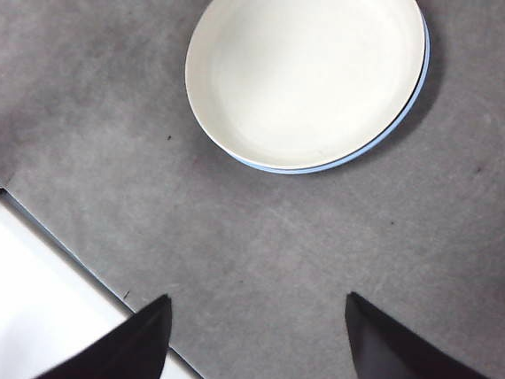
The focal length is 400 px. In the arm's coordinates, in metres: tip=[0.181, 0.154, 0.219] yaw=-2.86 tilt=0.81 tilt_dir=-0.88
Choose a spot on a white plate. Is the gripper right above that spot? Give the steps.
White plate: at (296, 81)
Spot straight below the gripper: (357, 338)
Offset right in the image ≈ -0.033 m
Offset up in the image ≈ 0.219 m
Image right, in the arm's axes = (cos(yaw), sin(yaw)) = (cos(-2.86), sin(-2.86)) = (-0.961, -0.278)
Image up, in the arm's axes = (-sin(yaw), cos(yaw)) = (0.278, -0.961)
Move = offset right × image right + offset up × image up = -0.033 × (-0.961, -0.278) + 0.219 × (0.278, -0.961) = (0.093, -0.201) m
New position = tip + move = (0.181, 0.154) + (0.093, -0.201) = (0.274, -0.047) m
Length of the move = √(0.093² + (-0.201)²) = 0.221 m
Lined up (within 0.02 m)? 0.221 ≥ 0.02, so no
